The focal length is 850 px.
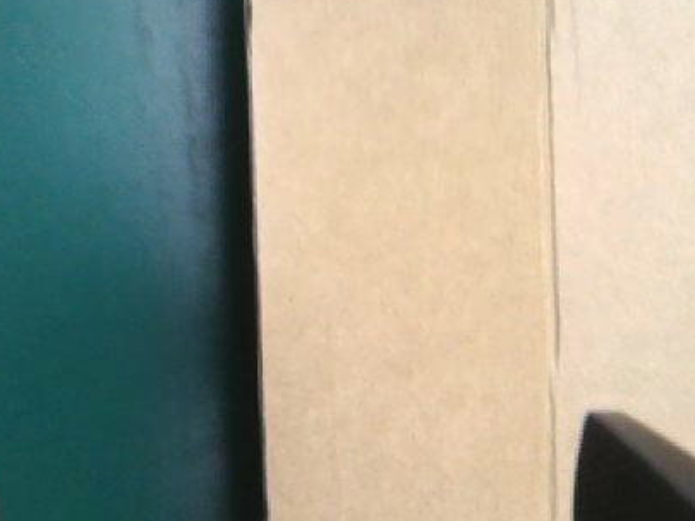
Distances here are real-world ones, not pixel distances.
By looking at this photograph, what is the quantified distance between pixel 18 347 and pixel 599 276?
16.0 centimetres

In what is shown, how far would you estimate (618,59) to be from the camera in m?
0.25

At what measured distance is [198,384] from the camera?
0.22m

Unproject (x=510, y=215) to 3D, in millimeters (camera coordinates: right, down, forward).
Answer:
(45, -13, 240)

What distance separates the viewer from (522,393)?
0.24 metres

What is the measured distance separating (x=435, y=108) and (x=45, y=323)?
0.389 ft

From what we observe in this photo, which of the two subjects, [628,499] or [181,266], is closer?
[628,499]

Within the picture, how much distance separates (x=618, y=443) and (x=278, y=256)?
5.15 inches

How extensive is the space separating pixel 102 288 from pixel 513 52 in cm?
12.9

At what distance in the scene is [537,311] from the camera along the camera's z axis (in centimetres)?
24.3

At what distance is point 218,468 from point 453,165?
4.11 inches

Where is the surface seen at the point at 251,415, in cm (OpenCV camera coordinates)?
(-2.6, 4.2, 22.7)

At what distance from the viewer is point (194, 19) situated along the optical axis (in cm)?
22.3

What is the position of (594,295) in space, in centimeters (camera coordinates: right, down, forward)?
(6.9, 1.0, 24.6)

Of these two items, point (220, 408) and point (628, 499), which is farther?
point (220, 408)

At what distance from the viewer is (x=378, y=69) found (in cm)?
23.0

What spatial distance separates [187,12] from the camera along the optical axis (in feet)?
0.73

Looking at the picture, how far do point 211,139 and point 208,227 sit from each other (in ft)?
0.08

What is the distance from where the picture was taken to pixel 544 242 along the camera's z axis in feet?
0.80

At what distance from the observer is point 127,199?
219mm
